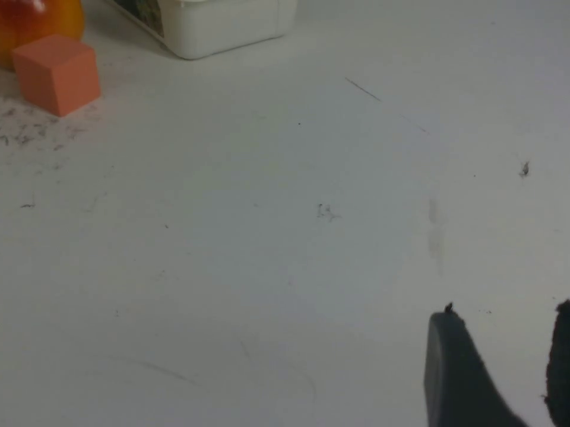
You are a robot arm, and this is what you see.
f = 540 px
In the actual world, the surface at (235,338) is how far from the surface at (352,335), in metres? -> 0.054 m.
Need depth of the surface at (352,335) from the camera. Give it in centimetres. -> 24.6 cm.
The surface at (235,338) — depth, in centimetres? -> 24.0 cm.
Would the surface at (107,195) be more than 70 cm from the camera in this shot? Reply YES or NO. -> NO.
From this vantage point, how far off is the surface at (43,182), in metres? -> 0.309 m.
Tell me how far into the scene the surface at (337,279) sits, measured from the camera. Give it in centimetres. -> 27.0 cm.
